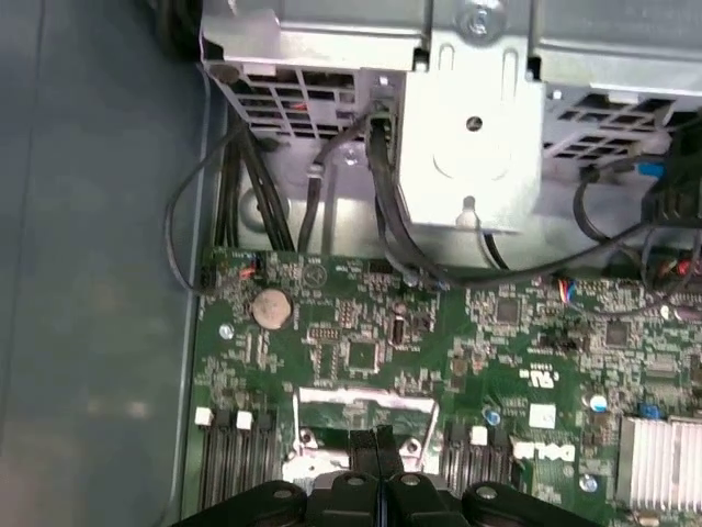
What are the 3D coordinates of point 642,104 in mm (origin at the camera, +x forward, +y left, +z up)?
(162, -110, 61)

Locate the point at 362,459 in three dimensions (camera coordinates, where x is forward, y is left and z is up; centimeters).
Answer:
(12.8, -0.4, -5.6)

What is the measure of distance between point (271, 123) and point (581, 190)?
15.8cm

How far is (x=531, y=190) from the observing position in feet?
0.48

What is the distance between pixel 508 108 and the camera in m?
0.15

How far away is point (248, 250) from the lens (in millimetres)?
230

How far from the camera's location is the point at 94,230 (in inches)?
5.50

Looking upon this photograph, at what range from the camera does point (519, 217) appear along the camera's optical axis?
14.7cm

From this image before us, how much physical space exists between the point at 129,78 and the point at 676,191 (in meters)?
0.21

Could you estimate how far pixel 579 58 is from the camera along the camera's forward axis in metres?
0.15

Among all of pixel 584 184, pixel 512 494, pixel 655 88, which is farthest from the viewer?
pixel 584 184

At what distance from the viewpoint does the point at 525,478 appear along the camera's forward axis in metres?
0.20

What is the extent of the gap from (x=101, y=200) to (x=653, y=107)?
20.1 cm

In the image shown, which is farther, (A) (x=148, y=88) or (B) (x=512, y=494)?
(A) (x=148, y=88)

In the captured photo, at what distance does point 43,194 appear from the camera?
115 mm

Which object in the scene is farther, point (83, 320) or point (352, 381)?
point (352, 381)

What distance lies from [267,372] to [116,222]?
111mm

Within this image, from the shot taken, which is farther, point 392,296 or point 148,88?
point 392,296

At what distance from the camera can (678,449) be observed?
0.709ft

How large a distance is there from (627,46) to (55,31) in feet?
0.58

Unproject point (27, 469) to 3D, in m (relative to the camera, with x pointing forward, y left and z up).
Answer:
(0.118, 0.088, -0.055)

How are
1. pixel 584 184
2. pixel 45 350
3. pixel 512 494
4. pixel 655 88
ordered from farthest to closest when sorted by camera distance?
pixel 584 184 > pixel 655 88 > pixel 45 350 > pixel 512 494

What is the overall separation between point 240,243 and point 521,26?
6.71 inches
